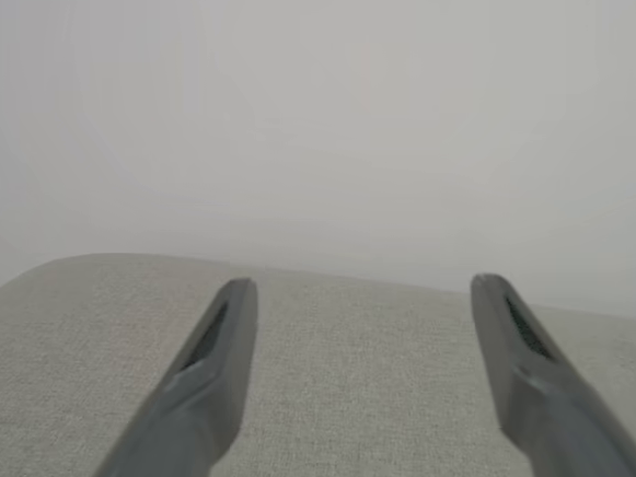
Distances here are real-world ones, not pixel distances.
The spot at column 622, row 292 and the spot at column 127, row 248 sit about 64.7 centimetres from each other.
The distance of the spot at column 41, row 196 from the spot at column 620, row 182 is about 71.3 centimetres.
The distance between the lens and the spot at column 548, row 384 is 7.0 centimetres.
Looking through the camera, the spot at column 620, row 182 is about 62.3 centimetres away.
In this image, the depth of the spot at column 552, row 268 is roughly 67.9 centimetres.
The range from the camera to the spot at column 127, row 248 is 71.2 centimetres.
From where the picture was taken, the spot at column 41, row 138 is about 66.3 centimetres away.
